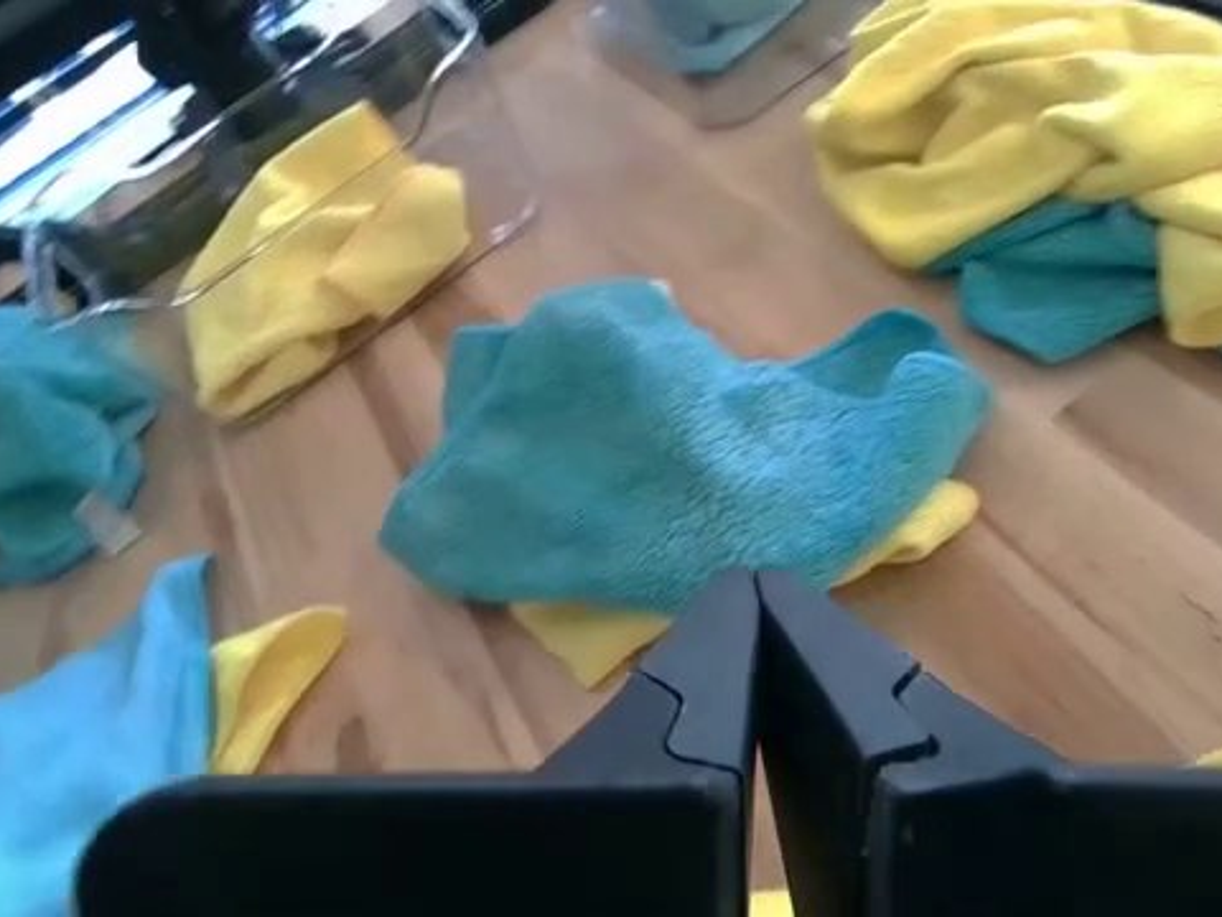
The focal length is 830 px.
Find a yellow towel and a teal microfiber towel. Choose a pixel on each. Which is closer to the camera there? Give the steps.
Yellow towel: pixel (1009, 103), depth ≈ 34.3 cm
Teal microfiber towel: pixel (647, 462), depth ≈ 29.4 cm
Comparison: 29.4 < 34.3
Closer to the camera: teal microfiber towel
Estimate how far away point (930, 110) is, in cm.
35.8
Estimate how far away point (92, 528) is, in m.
0.432
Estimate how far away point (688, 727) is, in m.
0.064
